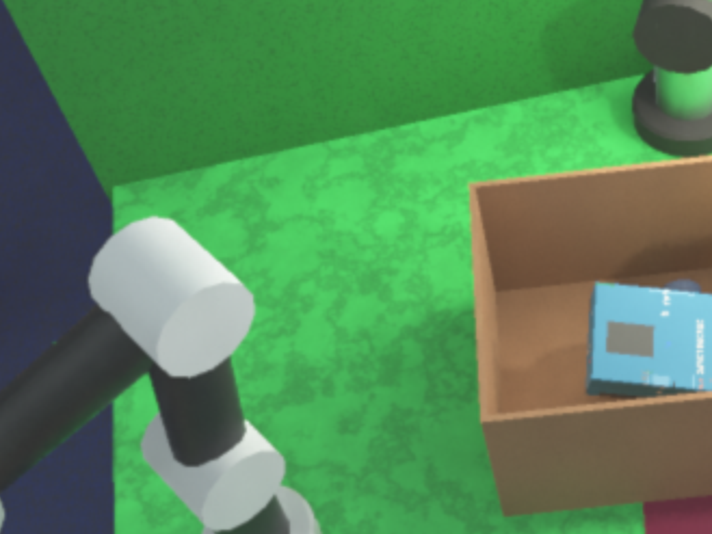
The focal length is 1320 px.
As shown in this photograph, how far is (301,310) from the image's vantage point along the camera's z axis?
1.40 meters

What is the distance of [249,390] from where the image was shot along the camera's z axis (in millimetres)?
1350

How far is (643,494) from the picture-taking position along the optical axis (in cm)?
117.1

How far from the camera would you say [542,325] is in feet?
4.33

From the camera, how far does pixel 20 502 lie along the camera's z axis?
2.46m

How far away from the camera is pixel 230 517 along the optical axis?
3.565ft

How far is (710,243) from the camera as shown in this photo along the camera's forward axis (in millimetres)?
1288

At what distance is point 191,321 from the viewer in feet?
3.02
